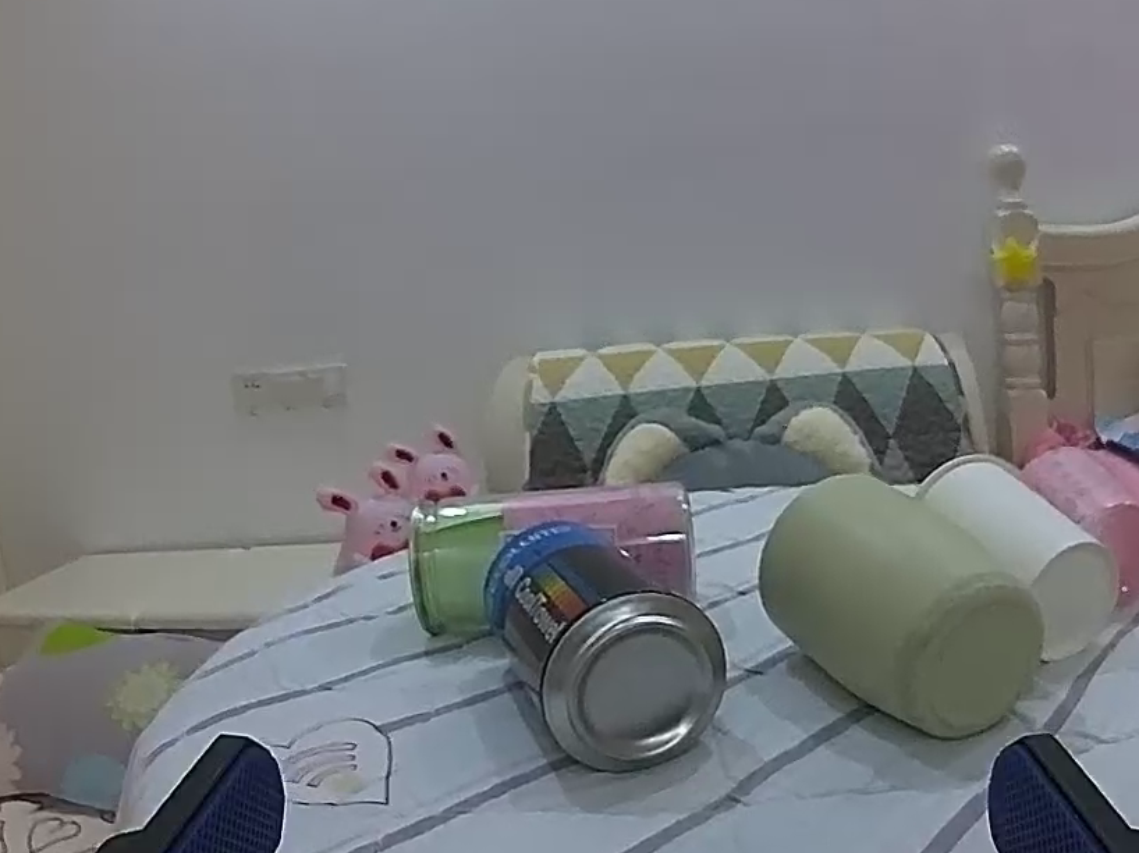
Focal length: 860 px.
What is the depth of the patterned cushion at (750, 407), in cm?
128.8
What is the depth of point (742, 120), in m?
1.307
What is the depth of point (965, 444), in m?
1.187
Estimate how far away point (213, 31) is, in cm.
135.9
